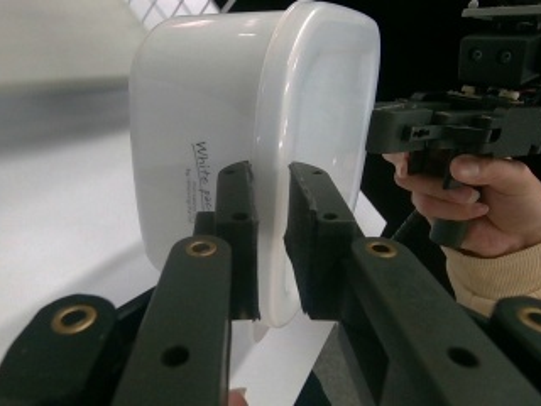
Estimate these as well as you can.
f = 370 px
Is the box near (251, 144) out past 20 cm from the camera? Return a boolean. False
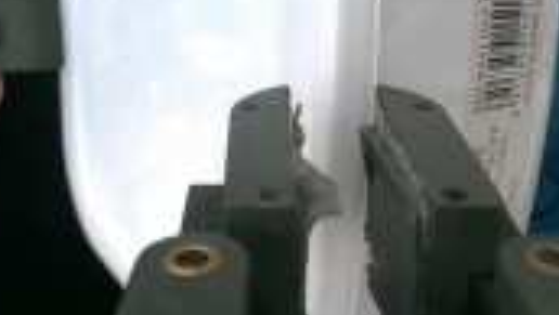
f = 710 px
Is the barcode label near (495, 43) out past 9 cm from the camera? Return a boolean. True
